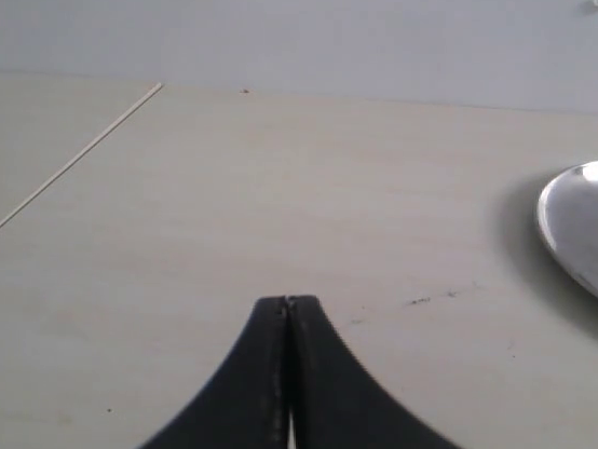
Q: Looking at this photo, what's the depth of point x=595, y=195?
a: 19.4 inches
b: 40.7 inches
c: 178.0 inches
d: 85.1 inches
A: a
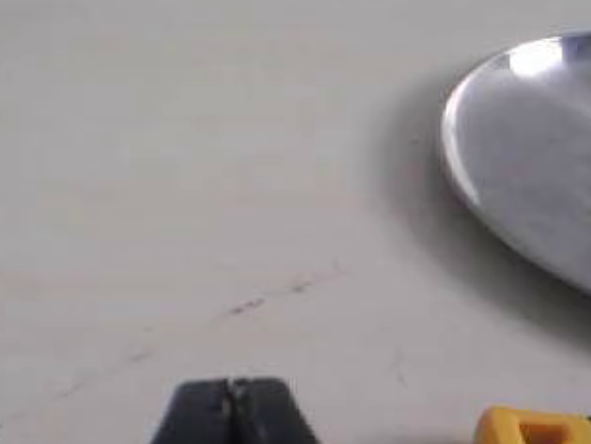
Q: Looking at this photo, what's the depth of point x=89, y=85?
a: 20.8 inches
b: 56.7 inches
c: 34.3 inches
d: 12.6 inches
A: a
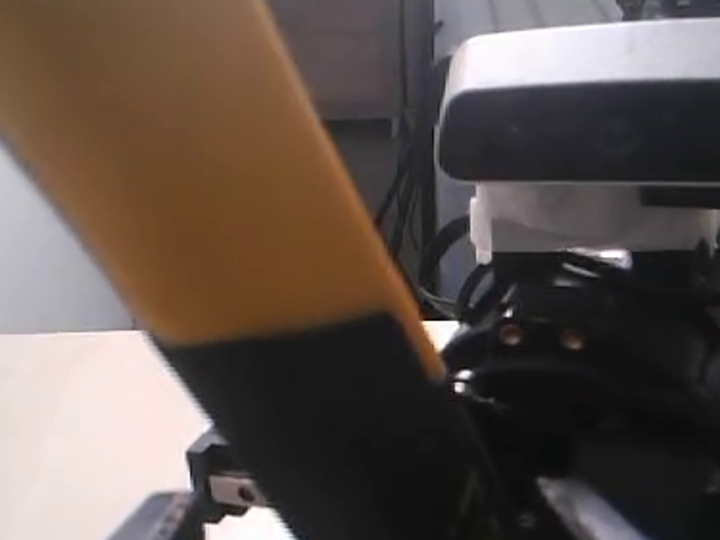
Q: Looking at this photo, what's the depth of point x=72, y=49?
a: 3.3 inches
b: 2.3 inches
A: a
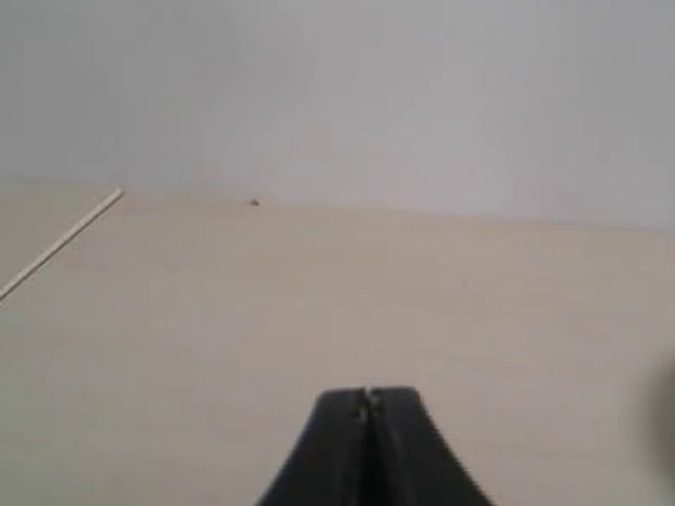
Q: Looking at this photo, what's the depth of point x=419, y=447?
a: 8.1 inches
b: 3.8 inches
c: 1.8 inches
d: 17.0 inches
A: b
